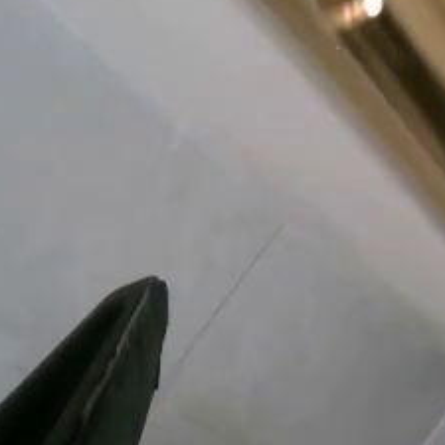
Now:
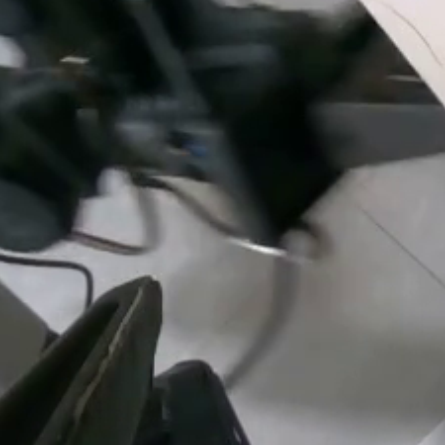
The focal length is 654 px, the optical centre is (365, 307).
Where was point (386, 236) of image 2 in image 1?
[202, 436]
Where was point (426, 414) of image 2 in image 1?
out of view
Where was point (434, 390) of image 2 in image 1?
out of view
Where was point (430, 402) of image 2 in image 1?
out of view
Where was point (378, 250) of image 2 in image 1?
out of view
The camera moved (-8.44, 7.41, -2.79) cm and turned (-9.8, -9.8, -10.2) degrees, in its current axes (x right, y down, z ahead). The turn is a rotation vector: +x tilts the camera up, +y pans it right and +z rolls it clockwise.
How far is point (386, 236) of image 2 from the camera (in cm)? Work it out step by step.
Match in image 1: (202, 436)
Lens distortion: small
With the camera's turn undone = (202, 436) rotated by (9.8, 9.8, 10.2) degrees = (309, 301)
Parallax in x = 309 - 386 = -77 px
Pixels from centre = 309 - 365 = -56 px
Depth = (focal length · move right - pixels from centre · move ahead) / parallax = (654 · (-8.44) - (-56) · (-2.79)) / (-77) = (-5519.76 - 156.24) / (-77) = -5676 / (-77) = 73.7 cm
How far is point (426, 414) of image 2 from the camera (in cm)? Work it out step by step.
Match in image 1: out of view, so can't triangulate
Depth ≈ 95.8 cm
